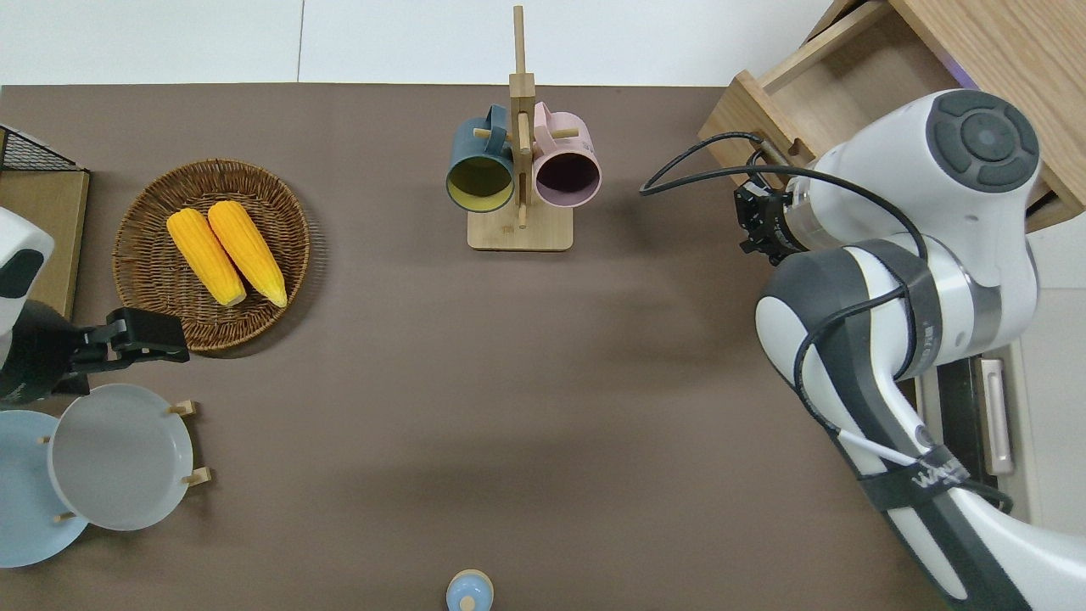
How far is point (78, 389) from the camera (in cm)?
50.8
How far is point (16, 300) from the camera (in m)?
0.350
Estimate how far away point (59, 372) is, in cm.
39.9
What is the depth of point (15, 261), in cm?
34.1
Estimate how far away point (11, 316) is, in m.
0.349
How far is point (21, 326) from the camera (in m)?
0.369
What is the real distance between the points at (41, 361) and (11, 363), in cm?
2.0
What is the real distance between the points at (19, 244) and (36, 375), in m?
0.094
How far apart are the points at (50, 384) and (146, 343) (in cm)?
6.1
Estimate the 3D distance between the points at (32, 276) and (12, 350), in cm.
5.1
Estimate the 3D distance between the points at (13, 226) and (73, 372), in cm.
13.0
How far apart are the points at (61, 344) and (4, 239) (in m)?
0.088
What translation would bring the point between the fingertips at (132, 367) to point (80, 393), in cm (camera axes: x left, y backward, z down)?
3.6, 1.3, 2.1
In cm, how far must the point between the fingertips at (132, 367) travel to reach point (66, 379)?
4.7
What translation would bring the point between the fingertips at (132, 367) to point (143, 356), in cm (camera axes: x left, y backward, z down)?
-4.6, 5.4, -1.4
